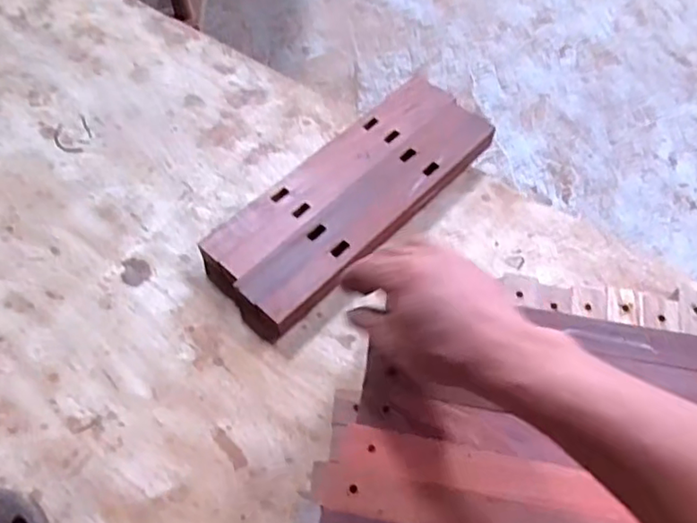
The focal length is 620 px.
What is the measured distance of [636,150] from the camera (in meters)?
1.587

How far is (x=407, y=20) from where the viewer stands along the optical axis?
182.7cm

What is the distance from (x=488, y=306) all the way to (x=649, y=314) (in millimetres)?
241

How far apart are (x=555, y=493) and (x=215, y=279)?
0.357 meters

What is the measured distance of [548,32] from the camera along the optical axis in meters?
1.785

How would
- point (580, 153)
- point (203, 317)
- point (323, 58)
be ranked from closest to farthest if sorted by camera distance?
point (203, 317) → point (580, 153) → point (323, 58)

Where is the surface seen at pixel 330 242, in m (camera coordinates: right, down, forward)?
(-0.018, -0.019, 0.593)

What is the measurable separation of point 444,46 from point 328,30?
0.343 meters

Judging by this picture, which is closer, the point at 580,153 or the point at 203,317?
the point at 203,317

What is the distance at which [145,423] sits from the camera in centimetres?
53.1

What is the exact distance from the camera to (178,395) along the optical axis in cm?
54.7

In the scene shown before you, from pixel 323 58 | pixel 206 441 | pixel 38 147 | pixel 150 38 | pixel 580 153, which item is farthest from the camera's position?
pixel 323 58

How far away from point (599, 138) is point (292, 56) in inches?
34.35

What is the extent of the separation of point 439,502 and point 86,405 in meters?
0.317

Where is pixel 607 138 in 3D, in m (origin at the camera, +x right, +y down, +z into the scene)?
(0.678, -0.322, 1.609)

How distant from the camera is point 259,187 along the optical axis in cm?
66.1

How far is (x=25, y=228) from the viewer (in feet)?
2.079

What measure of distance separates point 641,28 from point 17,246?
1774 mm

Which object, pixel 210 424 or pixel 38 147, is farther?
pixel 38 147

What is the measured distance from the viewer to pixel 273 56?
1.761 metres

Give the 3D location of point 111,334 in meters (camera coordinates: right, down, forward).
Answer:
(-0.221, 0.068, 0.573)

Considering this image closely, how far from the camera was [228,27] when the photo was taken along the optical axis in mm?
1795
